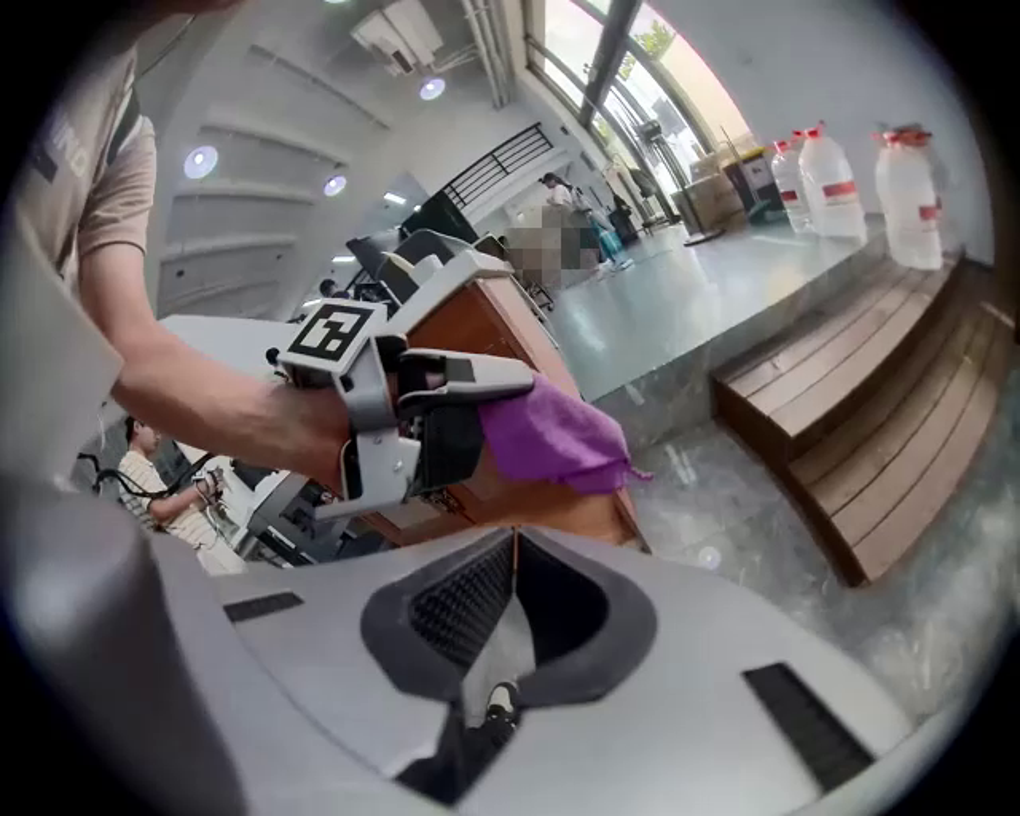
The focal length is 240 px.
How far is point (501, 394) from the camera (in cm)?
18.8
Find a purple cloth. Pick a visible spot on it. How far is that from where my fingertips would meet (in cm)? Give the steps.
Where the fingertips would meet: pixel (500, 524), depth ≈ 10.7 cm
Purple cloth: pixel (547, 434), depth ≈ 19.9 cm
Ahead = object depth − fingertip depth = 19.9 − 10.7 = 9.2 cm
Right of the fingertips ≈ 3.4 cm
Down from the fingertips ≈ -3.4 cm
Total distance = √(ahead² + right² + down²) = √(9.2² + 3.4² + (-3.4)²) = 10.4 cm
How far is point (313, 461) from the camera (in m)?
0.13
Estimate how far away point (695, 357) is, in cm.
64.0
